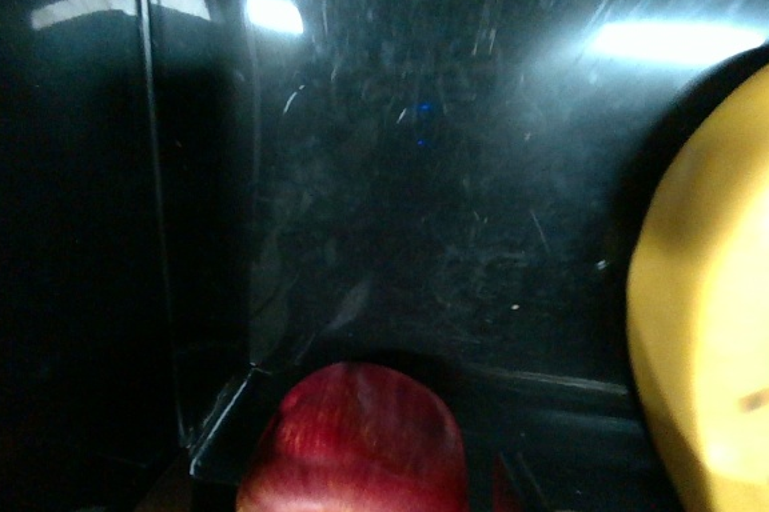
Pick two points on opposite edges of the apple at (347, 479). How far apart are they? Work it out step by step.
Actual span ~ 6.2 cm
Endpoints: (243, 479), (466, 479)
Apparent span = 466 - 243 = 223 px
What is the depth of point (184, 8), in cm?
15.3
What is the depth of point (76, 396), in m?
0.152
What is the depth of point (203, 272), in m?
0.184
